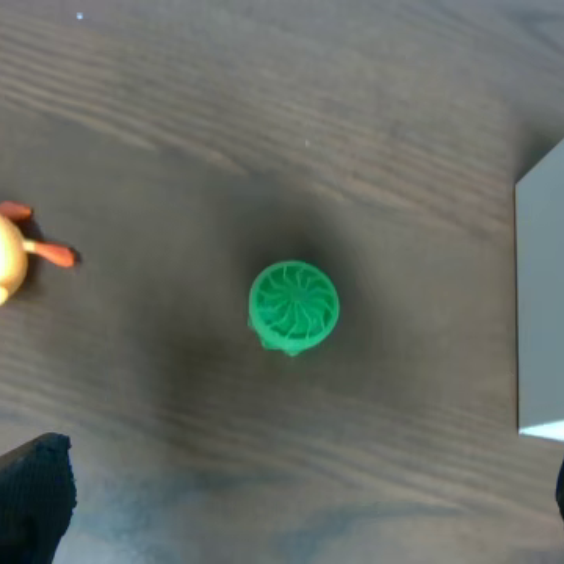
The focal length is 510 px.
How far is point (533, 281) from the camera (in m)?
0.337
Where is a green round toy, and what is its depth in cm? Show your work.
Position in the image: (293, 292)
Edges: (268, 267), (316, 344)
Apparent size = √((316 - 268)² + (344 - 267)²) = 91 px
Actual size ≈ 5.2 cm
Depth = focal length × actual size / apparent size = 510 × 5.2 / 91 = 29.1 cm
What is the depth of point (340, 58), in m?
0.400
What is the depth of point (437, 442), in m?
0.301
